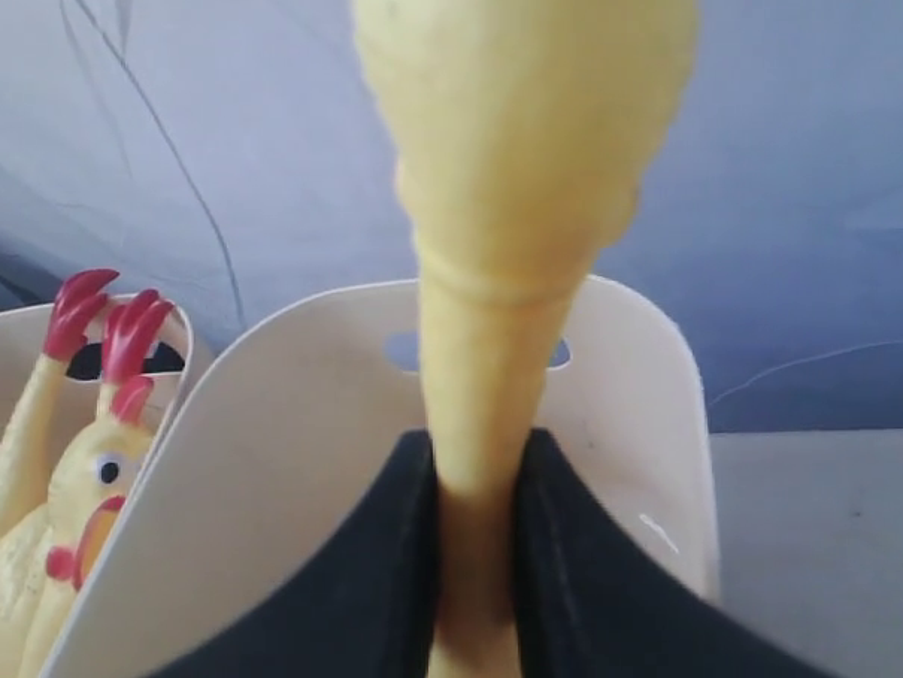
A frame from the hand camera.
Q: how far are the fingertips from the chicken at (51, 550), in metres? Return JSON. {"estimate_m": 0.213}
